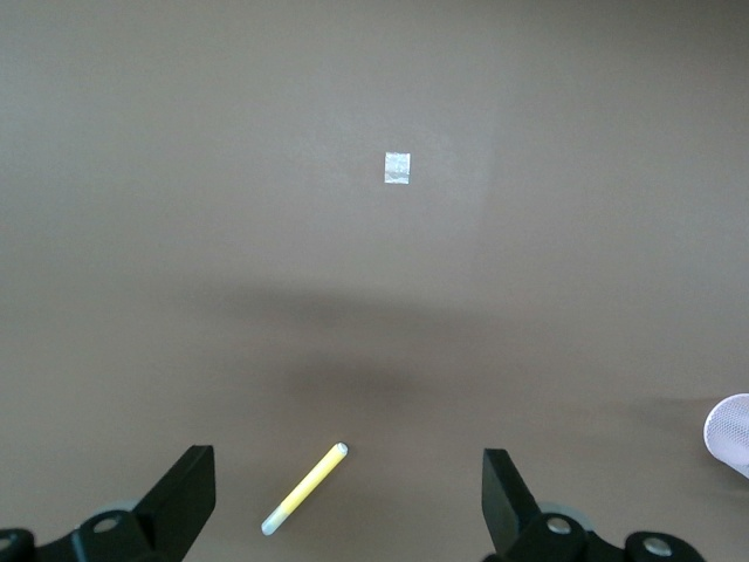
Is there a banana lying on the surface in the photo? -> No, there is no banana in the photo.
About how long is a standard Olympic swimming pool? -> 50 metres
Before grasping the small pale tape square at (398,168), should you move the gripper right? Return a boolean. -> true
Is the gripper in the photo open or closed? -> The gripper is open, with its two black fingers spread wide apart.
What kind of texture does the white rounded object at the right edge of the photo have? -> It has a fine mesh-like texture.
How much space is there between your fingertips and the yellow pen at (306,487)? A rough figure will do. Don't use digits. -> thirty-six centimetres
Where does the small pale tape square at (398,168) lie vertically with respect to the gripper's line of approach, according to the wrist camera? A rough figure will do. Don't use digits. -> up fifteen centimetres
